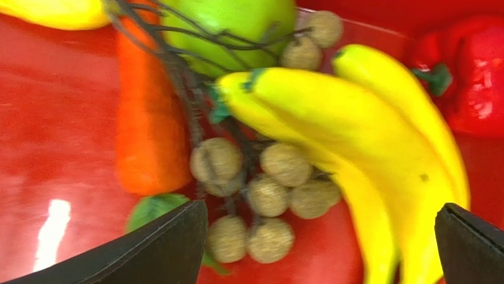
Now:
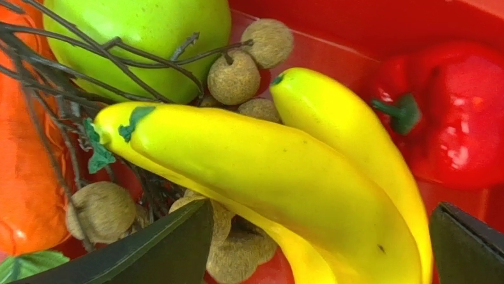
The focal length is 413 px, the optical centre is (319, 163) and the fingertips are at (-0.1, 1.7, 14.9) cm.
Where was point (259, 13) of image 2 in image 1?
[316, 7]
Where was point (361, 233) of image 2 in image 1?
[407, 163]
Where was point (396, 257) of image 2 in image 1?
[436, 185]
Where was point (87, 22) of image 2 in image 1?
[202, 20]
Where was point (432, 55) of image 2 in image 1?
[458, 28]
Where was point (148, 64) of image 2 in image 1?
[244, 47]
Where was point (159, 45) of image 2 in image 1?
[249, 33]
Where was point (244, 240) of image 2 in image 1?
[319, 183]
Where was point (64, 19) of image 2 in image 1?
[189, 18]
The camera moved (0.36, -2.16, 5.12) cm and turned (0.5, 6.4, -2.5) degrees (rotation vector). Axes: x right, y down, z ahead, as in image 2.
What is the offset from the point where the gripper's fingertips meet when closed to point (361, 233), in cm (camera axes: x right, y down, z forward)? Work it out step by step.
In image 1: (407, 163)
Lens distortion: small
Without the rotation = (407, 163) rotated by (-0.5, -6.4, 2.5) degrees = (360, 169)
Disparity in y = 169 - 233 = -64 px
Pixels from centre = 169 - 163 = 6 px
Depth = (focal length * move down - pixels from centre * move ahead) / disparity = (413 * (-2.16) - 6 * 5.12) / (-64) = (-892.08 - 30.72) / (-64) = -922.8 / (-64) = 14.4 cm
Right of the camera = (x - centre x) * depth / focal length = (361 - 319) * 14.4 / 413 = 1.5 cm
Down from the camera = (y - centre y) * depth / focal length = (233 - 163) * 14.4 / 413 = 2.4 cm
From the fingertips = (right, down, depth) - fingertips = (1.5, 2.4, 14.4) - (-0.1, 1.7, 14.9) = (1.6, 0.7, -0.5) cm
Between the fingers? yes
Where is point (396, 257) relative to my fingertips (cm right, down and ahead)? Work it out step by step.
In image 1: (436, 185)
Lens distortion: small
Without the rotation = (436, 185) rotated by (-0.5, -6.4, 2.5) degrees = (386, 192)
Disparity in y = 192 - 257 = -65 px
Pixels from centre = 192 - 163 = 29 px
Depth = (focal length * move down - pixels from centre * move ahead) / disparity = (413 * (-2.16) - 29 * 5.12) / (-65) = (-892.08 - 148.48) / (-65) = -1040.56 / (-65) = 16.0 cm
Right of the camera = (x - centre x) * depth / focal length = (396 - 319) * 16.0 / 413 = 3.0 cm
Down from the camera = (y - centre y) * depth / focal length = (257 - 163) * 16.0 / 413 = 3.6 cm
From the fingertips = (right, down, depth) - fingertips = (3.0, 3.6, 16.0) - (-0.1, 1.7, 14.9) = (3.1, 1.9, 1.1) cm
Between the fingers? no
